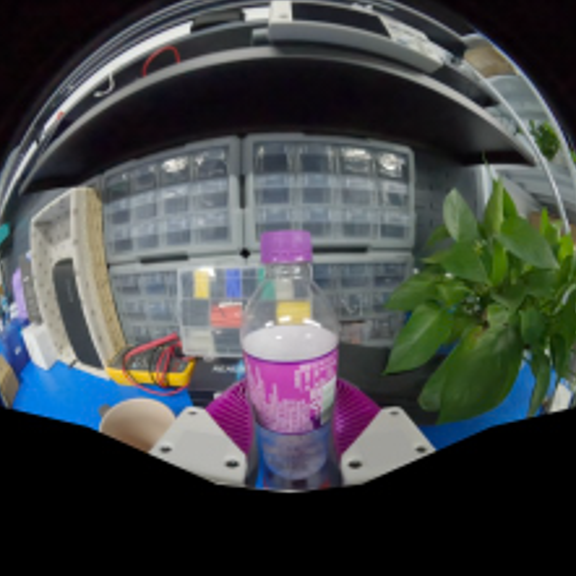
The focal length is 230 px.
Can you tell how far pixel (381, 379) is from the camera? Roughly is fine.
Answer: The scene depth at pixel (381, 379) is 10 inches.
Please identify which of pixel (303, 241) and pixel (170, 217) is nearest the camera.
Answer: Of pixel (170, 217) and pixel (303, 241), the one nearer the lens is pixel (303, 241).
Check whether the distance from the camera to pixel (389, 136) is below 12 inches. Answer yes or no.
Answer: no
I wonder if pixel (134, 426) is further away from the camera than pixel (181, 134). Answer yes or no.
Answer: no
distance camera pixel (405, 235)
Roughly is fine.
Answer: In camera coordinates, pixel (405, 235) has a depth of 13 inches.
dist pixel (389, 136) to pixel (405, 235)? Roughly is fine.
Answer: The segment joining pixel (389, 136) and pixel (405, 235) has a length of 11 inches.
